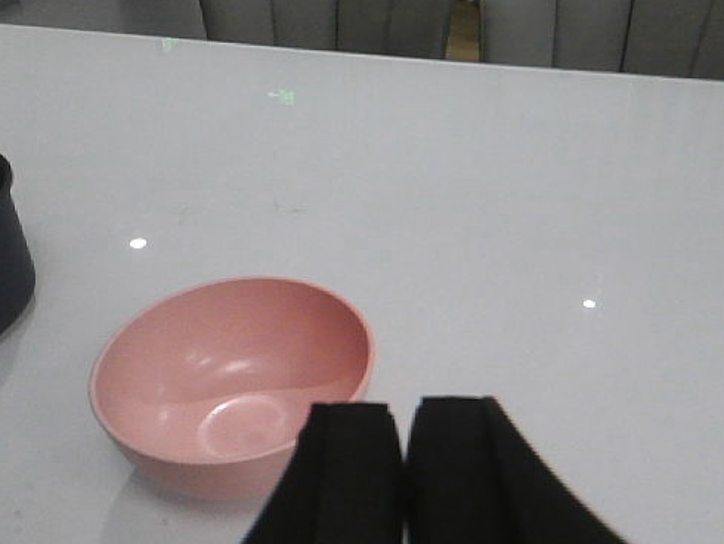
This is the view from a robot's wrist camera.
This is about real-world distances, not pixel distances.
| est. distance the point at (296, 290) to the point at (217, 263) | 139 mm |
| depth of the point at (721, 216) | 571 mm |
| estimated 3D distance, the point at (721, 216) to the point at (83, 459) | 488 mm |
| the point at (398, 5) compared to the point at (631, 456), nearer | The point at (631, 456) |
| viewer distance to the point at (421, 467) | 99 mm |
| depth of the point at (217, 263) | 533 mm |
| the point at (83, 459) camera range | 385 mm |
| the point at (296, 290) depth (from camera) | 413 mm |
